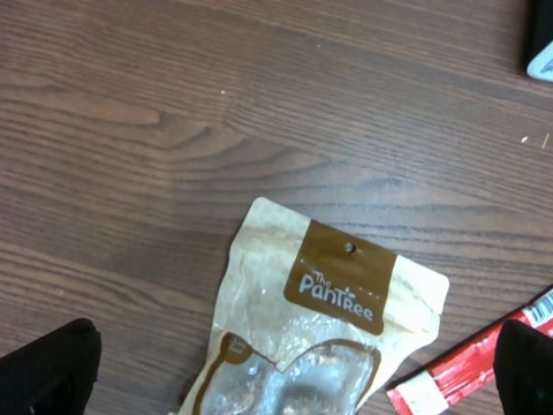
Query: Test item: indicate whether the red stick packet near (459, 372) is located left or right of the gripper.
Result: Right
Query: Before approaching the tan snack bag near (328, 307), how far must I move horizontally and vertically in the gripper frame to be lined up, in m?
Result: Right 0.024m; down 0.094m
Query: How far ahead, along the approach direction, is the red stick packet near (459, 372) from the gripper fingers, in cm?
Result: Approximately 11.7cm
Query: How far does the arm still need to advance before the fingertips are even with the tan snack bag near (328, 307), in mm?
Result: Approximately 122mm
